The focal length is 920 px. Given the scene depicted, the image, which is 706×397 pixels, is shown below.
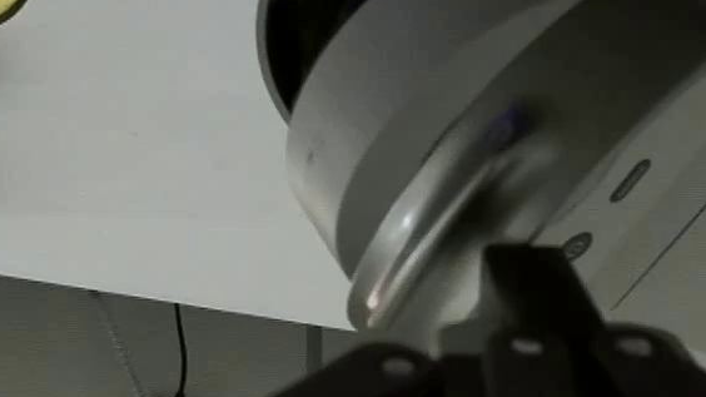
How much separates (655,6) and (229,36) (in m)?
0.408

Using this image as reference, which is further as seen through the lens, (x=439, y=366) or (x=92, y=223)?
(x=92, y=223)

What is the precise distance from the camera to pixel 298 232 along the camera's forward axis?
66.3 cm

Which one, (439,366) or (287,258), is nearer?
(439,366)

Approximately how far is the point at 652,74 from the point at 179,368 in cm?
100.3

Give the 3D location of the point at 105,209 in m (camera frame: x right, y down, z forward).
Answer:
(-0.173, 0.008, 0.646)

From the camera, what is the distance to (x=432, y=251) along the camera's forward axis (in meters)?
0.181

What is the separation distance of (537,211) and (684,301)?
15.3 centimetres

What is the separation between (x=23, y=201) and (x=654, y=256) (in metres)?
0.471

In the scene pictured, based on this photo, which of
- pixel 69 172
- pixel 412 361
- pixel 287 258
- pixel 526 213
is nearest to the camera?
pixel 412 361

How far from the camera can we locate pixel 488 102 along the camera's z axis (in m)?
0.181

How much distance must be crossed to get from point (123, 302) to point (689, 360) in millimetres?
1113

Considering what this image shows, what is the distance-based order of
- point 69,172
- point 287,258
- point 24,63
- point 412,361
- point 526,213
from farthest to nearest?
point 287,258, point 69,172, point 24,63, point 526,213, point 412,361

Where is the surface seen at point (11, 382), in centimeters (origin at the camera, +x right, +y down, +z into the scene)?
(-39.6, 21.4, 107.4)

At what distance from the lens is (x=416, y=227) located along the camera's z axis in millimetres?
183

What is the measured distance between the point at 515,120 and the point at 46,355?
103.6 centimetres

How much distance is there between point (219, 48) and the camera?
57.6 centimetres

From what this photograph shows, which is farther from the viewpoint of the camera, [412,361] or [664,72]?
[664,72]

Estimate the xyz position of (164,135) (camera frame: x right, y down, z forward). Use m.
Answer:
(-0.125, -0.042, 0.612)

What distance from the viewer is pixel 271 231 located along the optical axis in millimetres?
661

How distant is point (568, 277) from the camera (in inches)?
5.97

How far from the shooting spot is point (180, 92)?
1.947ft

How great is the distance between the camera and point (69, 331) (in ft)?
3.754
